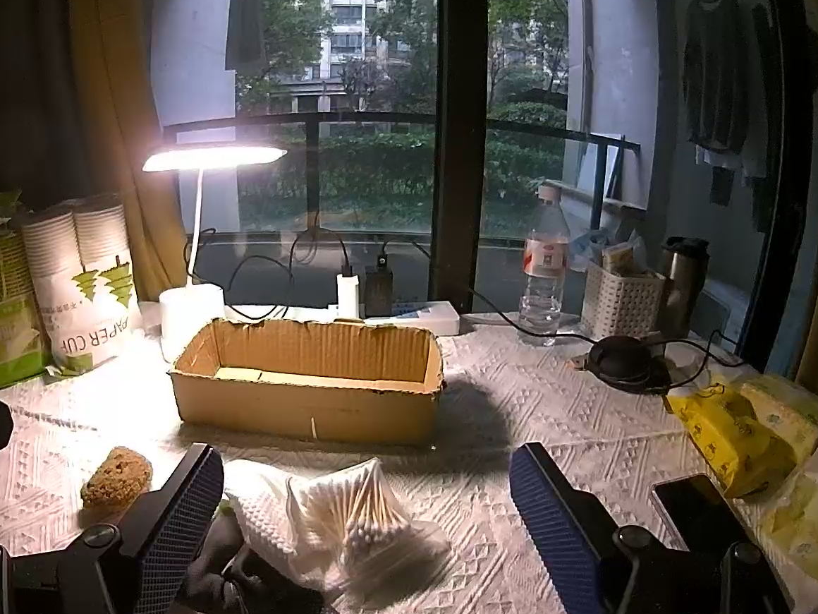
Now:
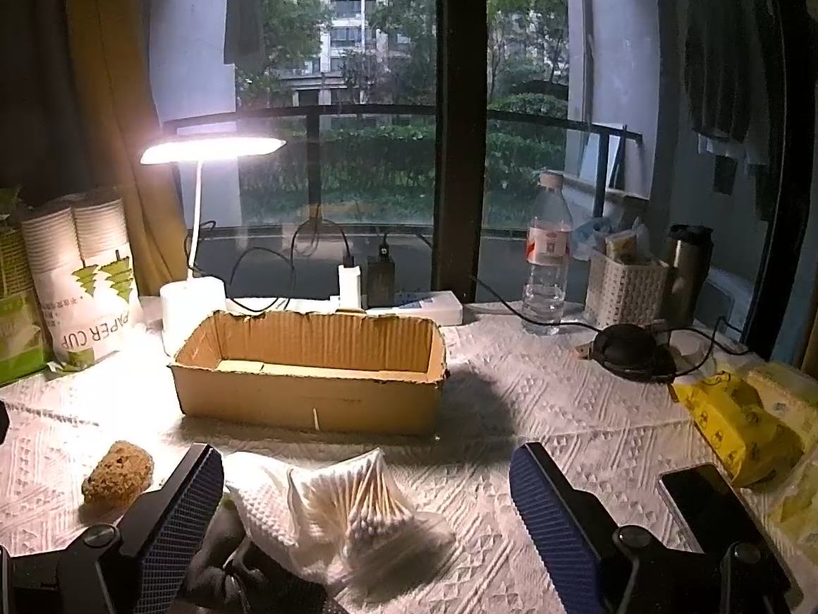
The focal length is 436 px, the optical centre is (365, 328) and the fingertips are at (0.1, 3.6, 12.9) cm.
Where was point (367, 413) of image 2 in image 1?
[364, 423]
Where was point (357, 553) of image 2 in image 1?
[354, 561]
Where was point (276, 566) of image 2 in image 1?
[275, 573]
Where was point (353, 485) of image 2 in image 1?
[350, 494]
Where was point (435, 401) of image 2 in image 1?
[432, 411]
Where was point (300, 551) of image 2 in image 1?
[298, 558]
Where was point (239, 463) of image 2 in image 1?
[238, 470]
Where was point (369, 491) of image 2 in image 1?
[366, 500]
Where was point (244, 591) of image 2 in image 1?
[242, 597]
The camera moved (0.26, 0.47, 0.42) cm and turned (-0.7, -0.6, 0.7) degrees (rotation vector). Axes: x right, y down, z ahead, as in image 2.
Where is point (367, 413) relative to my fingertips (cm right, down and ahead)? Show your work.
In image 1: (364, 423)
Lens distortion: small
Without the rotation = (364, 423) rotated by (0.7, 0.6, -0.7) degrees = (370, 417)
Parallax in y = 417 - 413 = 4 px, too small to triangulate
Depth by eye ~ 38.8 cm
Right of the camera ~ 0.1 cm
Down from the camera ~ 7.7 cm
Offset = (right, down, depth) - fingertips = (0.1, 7.7, 38.8) - (0.1, 3.6, 12.9) = (0.0, 4.1, 25.9) cm
Between the fingers? no
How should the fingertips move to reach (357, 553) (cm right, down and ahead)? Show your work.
In image 1: (354, 561)
Lens distortion: too large to triangulate
Depth by eye ~ 26.0 cm
Right of the camera ~ -0.6 cm
Down from the camera ~ 14.8 cm
Offset = (right, down, depth) - fingertips = (-0.6, 14.8, 26.0) - (0.1, 3.6, 12.9) = (-0.7, 11.2, 13.1) cm
Between the fingers? no
